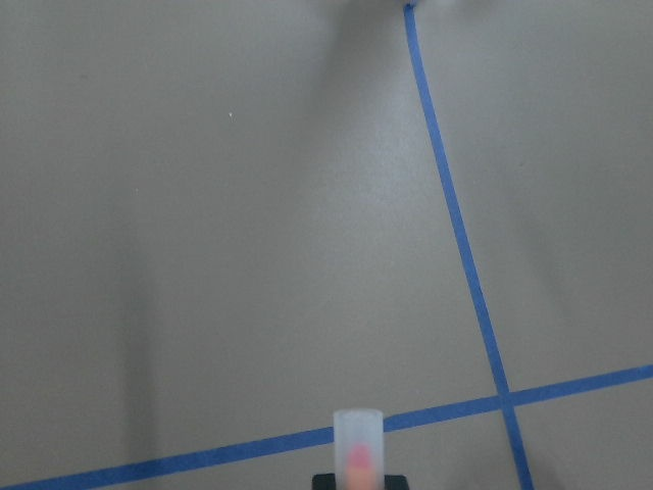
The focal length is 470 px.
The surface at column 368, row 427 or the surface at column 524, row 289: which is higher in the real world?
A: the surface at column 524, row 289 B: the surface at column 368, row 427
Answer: B
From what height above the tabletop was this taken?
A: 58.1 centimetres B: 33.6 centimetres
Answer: B
